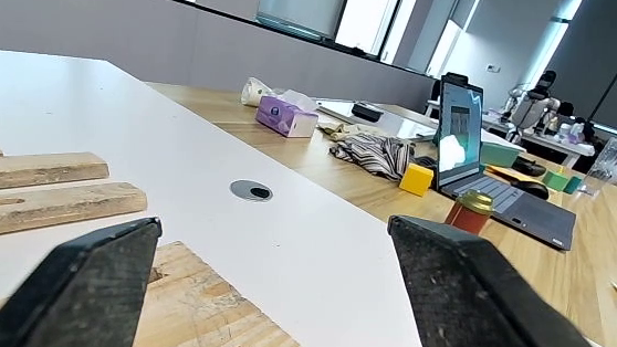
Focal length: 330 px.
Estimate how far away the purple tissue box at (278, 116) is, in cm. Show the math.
True span ≈ 14.6 cm
Edge pixels: (257, 108), (313, 130)
Apparent span = √((313 − 257)² + (130 − 108)²) = 60 px
Distance = focal length × true span / apparent span = 330 × 14.6 / 60 = 80.3 cm
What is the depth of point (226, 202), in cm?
40.1
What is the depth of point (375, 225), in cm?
44.2
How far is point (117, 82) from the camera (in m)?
0.769
